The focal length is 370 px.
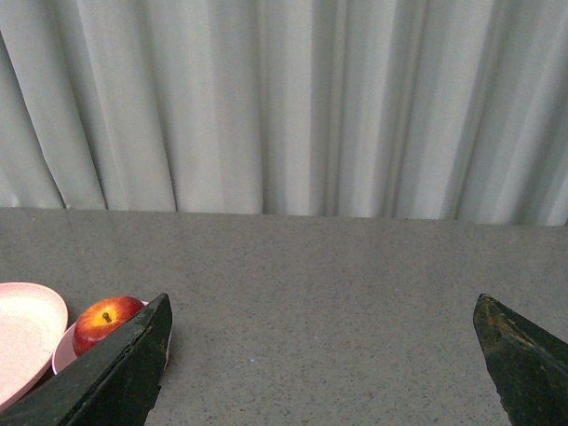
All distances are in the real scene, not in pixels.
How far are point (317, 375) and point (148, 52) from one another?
0.541 metres

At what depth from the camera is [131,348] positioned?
0.077 metres

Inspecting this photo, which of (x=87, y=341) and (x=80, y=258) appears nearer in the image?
(x=87, y=341)

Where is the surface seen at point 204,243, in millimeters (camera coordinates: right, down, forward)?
(-136, 53, 632)

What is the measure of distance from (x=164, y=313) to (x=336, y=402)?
0.341 meters

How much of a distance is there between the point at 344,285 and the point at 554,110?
456mm

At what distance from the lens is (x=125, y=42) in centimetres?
57.0

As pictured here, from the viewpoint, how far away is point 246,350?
43.5 cm

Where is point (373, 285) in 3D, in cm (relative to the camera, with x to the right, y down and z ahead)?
(13.0, 10.5, 53.6)

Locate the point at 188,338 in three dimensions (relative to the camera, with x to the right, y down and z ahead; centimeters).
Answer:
(-11.8, 15.5, 45.3)

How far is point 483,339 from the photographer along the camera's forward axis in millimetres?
95

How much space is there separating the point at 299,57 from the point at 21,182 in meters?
0.580

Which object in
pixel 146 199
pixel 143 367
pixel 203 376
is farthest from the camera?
pixel 146 199

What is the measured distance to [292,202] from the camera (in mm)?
725

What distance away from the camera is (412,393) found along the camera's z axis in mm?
385

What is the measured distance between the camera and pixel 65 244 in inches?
25.05

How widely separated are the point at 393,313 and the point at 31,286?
0.495 meters

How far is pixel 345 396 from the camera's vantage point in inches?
15.09

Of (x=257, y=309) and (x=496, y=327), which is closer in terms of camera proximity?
(x=496, y=327)

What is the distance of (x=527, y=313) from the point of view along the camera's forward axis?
48.8 cm

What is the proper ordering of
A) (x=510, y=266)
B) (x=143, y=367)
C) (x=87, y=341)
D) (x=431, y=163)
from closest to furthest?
(x=143, y=367), (x=87, y=341), (x=510, y=266), (x=431, y=163)

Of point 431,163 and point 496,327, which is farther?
point 431,163

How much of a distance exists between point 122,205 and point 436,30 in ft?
2.128
